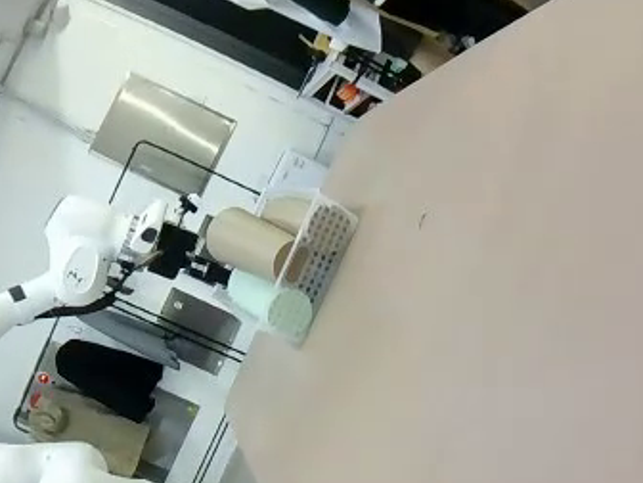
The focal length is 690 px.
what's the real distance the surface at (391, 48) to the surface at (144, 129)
201 cm

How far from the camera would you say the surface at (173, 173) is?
410 cm

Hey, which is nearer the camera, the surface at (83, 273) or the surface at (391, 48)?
The surface at (83, 273)

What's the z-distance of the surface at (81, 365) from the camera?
386 cm

